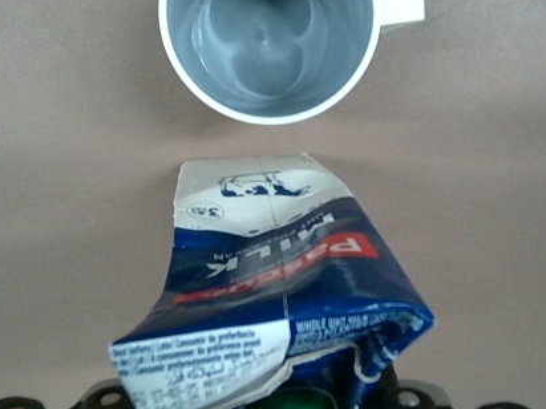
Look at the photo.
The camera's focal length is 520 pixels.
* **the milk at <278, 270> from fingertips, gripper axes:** 0.3 centimeters right; 4.4 centimeters up; 3.3 centimeters back
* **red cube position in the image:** not in frame
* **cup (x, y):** <270, 11>
